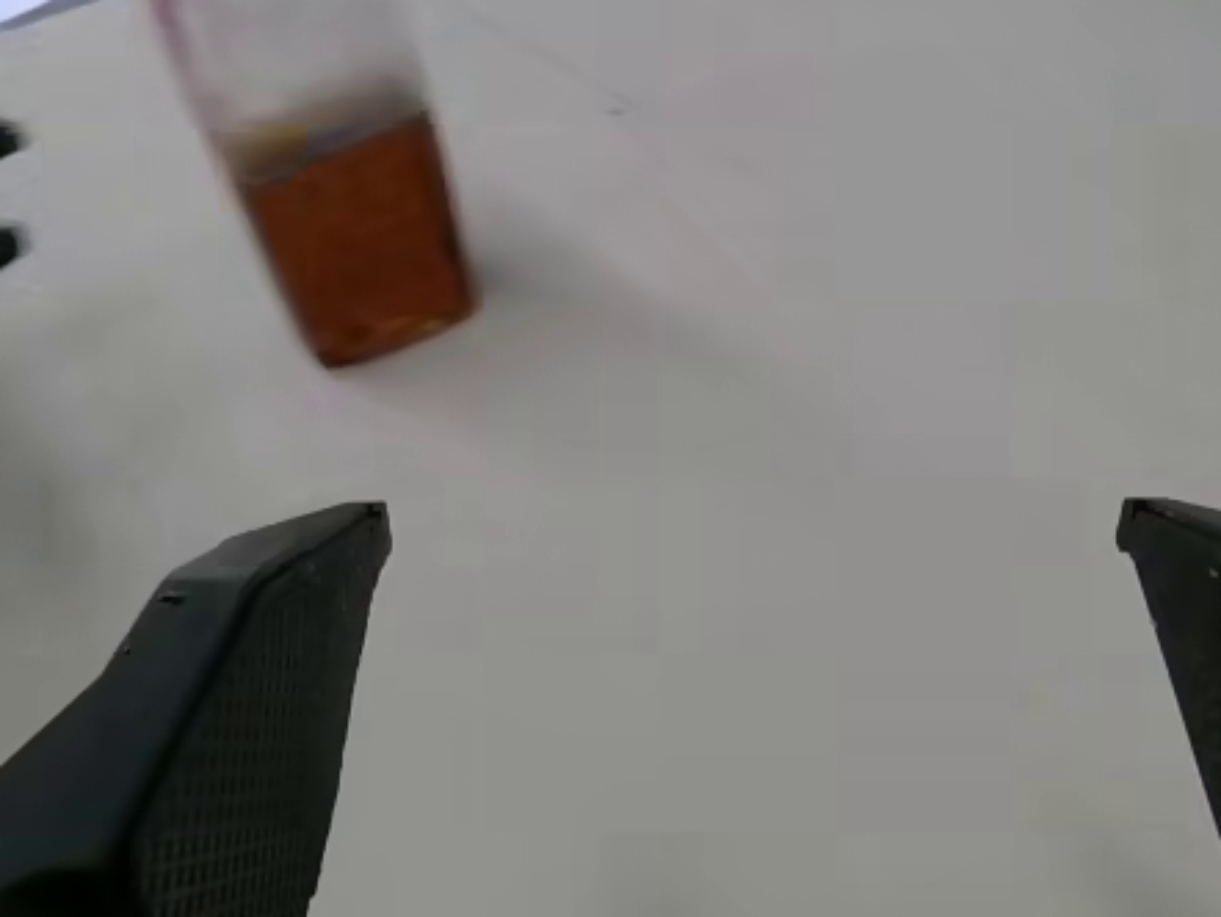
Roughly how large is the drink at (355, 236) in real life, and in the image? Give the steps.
Real size ≈ 5.0 cm
Opposite edges: (271, 259), (450, 212)
Size in the image = √((450 − 271)² + (259 − 212)²) = 185 px
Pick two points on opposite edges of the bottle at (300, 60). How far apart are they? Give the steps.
Real size ≈ 5.6 cm
Opposite edges: (193, 109), (400, 16)
Size in the image = √((400 − 193)² + (109 − 16)²) = 227 px
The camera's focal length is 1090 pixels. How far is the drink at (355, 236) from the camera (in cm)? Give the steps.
Distance from the camera = focal length × real size ÷ size in the image = 1090 × 5.0 ÷ 185 = 29.5 cm
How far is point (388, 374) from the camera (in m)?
0.320
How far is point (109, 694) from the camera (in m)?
0.064
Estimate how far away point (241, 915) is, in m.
0.067
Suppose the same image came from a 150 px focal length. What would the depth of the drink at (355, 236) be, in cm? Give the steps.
Distance from the camera = focal length × real size ÷ size in the image = 150 × 5.0 ÷ 185 = 4.1 cm
